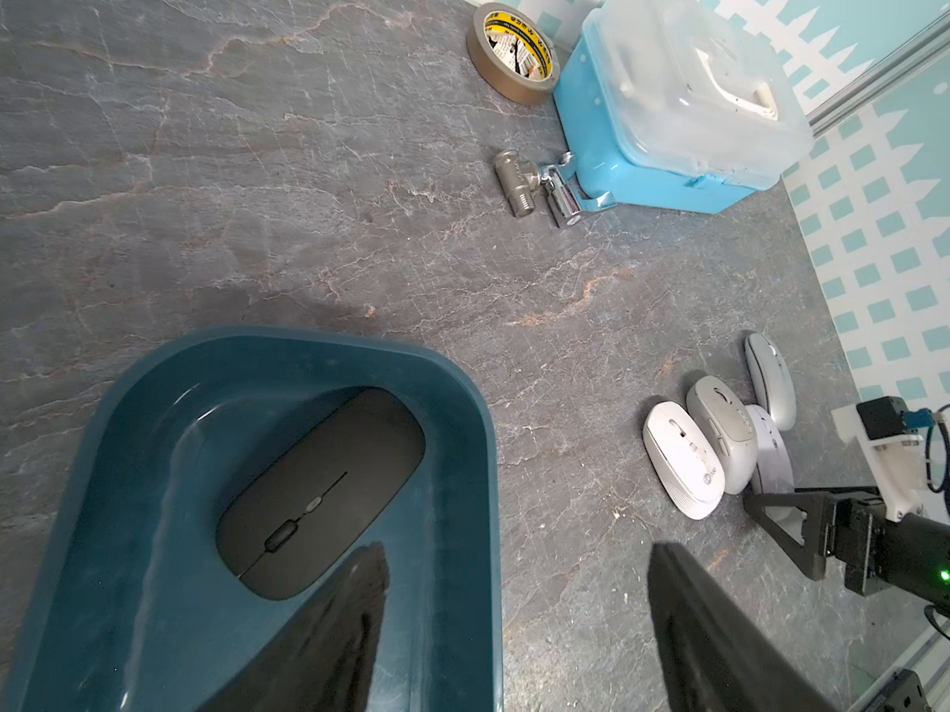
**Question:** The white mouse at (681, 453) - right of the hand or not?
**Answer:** Yes

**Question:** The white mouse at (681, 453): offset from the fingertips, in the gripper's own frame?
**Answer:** 14.7 centimeters to the right; 14.5 centimeters down; 20.5 centimeters forward

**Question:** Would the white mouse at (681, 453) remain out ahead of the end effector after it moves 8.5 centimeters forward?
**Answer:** Yes

